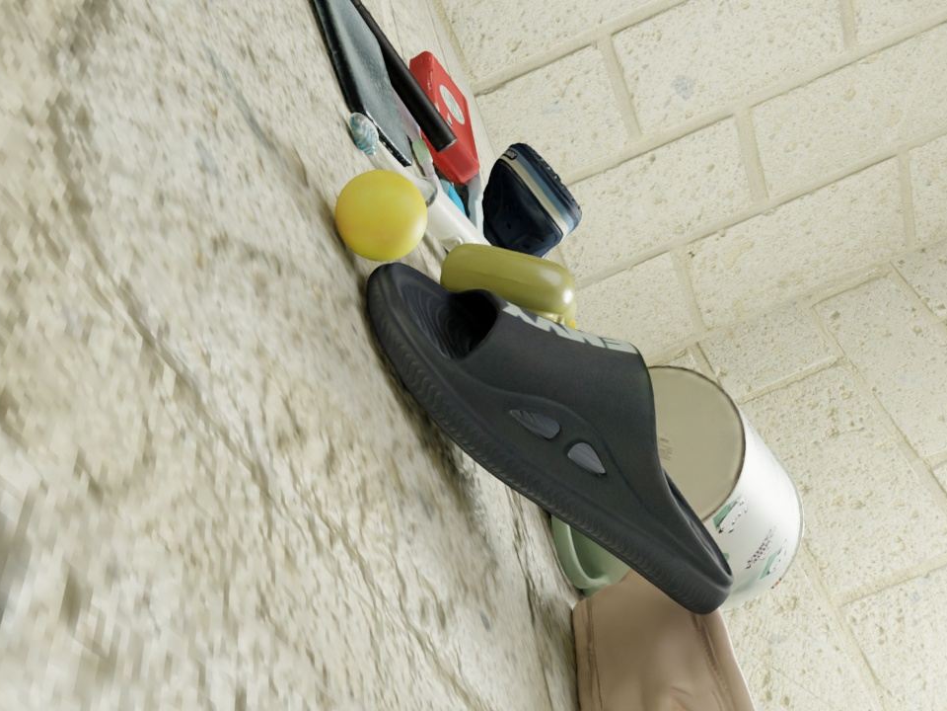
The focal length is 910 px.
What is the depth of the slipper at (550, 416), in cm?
46.1
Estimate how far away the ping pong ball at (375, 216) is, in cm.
39.9
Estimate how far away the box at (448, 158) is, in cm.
85.7
